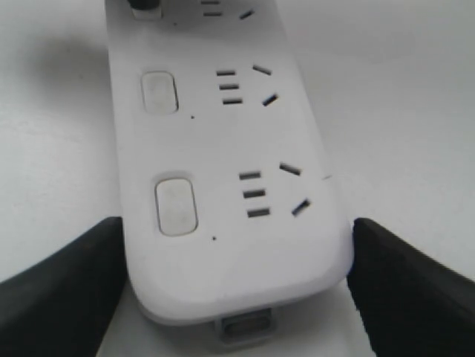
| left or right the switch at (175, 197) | left |
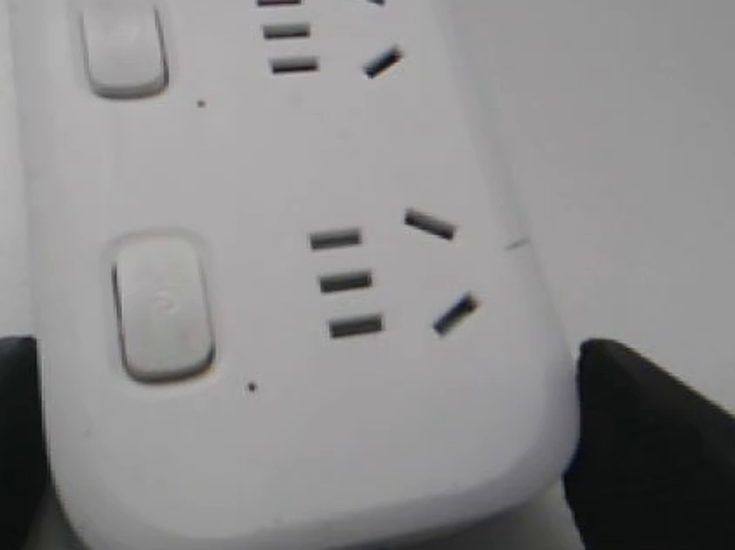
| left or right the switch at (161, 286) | left |
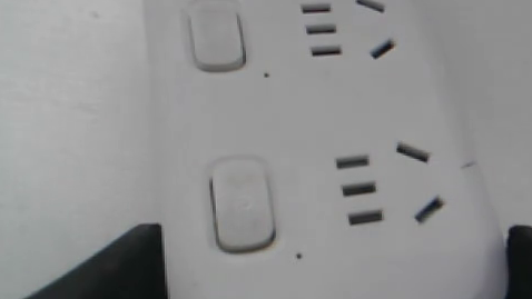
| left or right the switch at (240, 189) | left |
